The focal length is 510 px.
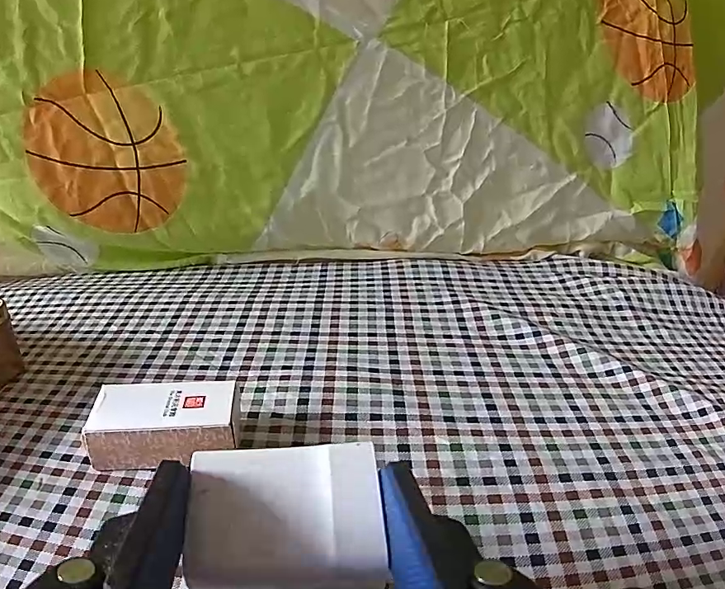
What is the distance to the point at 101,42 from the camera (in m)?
0.355

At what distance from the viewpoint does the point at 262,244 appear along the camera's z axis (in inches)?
18.10

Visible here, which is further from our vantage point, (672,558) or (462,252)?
(462,252)

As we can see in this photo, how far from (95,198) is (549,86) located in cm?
43.2

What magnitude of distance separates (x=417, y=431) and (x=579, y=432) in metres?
0.094

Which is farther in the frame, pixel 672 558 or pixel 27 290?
pixel 27 290

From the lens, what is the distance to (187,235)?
0.443m

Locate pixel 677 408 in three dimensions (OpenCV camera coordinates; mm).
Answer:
(206, 66, 275)

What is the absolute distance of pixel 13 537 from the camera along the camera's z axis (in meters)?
0.169

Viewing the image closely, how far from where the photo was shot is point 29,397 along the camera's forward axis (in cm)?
27.1

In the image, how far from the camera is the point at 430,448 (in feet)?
0.813

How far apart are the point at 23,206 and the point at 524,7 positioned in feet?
1.657

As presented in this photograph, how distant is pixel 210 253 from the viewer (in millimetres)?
461

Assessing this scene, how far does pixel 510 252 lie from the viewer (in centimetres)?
48.9

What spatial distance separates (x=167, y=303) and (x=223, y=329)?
0.240 feet

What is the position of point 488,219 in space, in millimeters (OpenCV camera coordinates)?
(122, -72, 473)

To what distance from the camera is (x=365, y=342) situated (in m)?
0.350

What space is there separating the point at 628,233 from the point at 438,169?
225 millimetres

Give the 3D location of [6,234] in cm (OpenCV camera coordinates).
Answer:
(-35.8, -7.0, 42.2)

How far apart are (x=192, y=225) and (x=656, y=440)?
402 millimetres

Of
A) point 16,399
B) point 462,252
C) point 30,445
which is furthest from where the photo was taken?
point 462,252

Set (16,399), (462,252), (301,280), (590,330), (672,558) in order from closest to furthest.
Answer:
(672,558) < (16,399) < (590,330) < (301,280) < (462,252)

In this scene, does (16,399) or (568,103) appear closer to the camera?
(16,399)
